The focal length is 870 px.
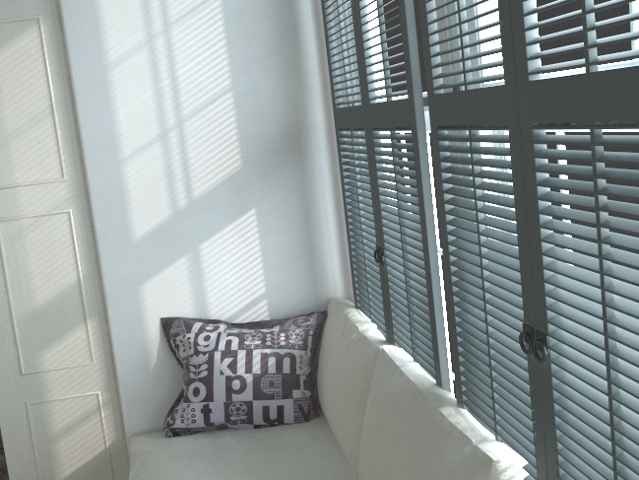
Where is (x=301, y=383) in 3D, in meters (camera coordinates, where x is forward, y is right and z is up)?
(2.70, -0.06, -0.45)

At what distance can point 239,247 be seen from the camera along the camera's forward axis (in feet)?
9.27

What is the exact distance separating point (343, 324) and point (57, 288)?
934 mm

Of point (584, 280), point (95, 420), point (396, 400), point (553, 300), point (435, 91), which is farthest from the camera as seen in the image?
point (95, 420)

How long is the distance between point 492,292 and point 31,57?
1791 millimetres

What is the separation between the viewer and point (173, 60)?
2.72 metres

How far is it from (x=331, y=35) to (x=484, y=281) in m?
1.21

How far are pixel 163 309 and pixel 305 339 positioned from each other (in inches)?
18.6

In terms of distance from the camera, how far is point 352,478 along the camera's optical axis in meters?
2.24

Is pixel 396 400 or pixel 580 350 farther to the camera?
pixel 396 400

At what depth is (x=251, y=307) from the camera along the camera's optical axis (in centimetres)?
285

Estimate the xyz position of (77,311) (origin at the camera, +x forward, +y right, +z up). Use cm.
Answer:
(279, -79, -23)

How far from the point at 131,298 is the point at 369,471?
112cm

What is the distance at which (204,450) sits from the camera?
253 cm

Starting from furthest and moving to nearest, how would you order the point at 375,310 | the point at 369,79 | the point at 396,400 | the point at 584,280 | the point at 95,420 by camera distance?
the point at 95,420
the point at 375,310
the point at 369,79
the point at 396,400
the point at 584,280

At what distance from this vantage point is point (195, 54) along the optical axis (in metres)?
2.72

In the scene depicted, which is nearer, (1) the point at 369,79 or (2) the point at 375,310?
(1) the point at 369,79

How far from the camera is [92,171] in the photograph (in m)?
2.71

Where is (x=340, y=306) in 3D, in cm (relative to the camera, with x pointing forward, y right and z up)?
(276, 6, -21)

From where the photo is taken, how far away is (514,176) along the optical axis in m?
1.34

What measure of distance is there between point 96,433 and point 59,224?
2.32 feet

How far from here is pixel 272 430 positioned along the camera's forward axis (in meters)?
2.64

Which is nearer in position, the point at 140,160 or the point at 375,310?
the point at 375,310
